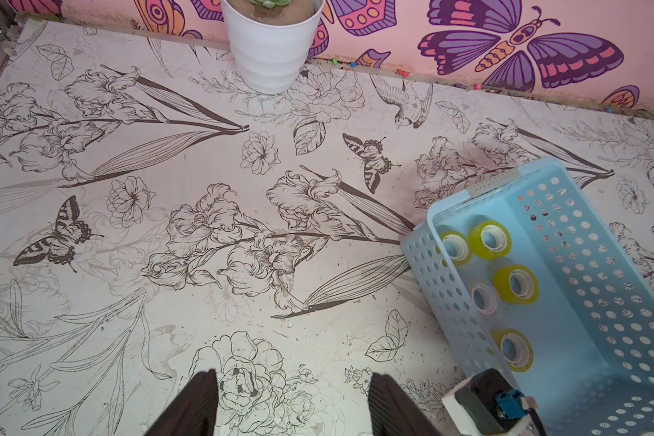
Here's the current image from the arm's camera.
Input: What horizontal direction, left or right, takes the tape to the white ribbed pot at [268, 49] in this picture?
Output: left
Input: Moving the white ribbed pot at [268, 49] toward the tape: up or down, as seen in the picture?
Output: down
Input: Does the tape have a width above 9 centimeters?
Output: no
